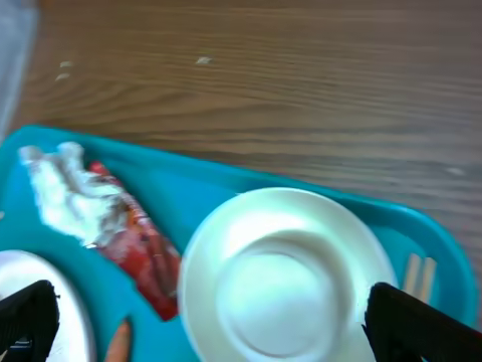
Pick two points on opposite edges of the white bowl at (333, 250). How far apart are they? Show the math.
Actual span ≈ 11.6 cm
Opposite edges: (182, 274), (393, 274)
Span in the image = 393 - 182 = 211 px
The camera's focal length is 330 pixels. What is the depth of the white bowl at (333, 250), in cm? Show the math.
Depth = focal length · actual span / span in the image = 330 · 11.6 / 211 = 18.1 cm
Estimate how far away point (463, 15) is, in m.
0.219
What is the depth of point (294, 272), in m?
0.182
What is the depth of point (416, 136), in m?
0.216
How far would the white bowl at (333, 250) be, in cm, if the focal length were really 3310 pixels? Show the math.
Depth = focal length · actual span / span in the image = 3310 · 11.6 / 211 = 182.0 cm
